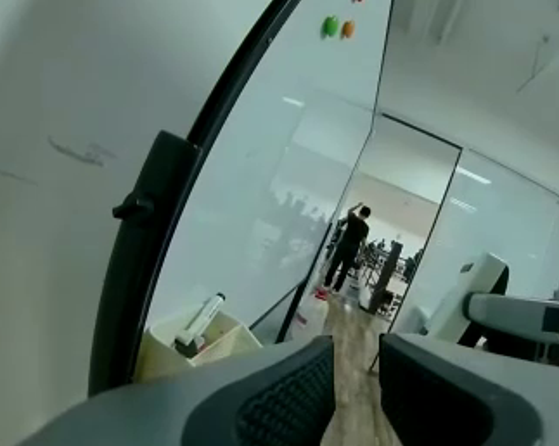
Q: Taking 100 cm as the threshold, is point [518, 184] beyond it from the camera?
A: Yes.
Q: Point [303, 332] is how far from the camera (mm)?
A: 2300
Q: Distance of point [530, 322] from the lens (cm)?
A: 12.6
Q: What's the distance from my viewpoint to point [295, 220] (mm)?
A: 617
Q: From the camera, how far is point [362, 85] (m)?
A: 0.633
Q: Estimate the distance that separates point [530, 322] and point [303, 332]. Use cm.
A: 236.5
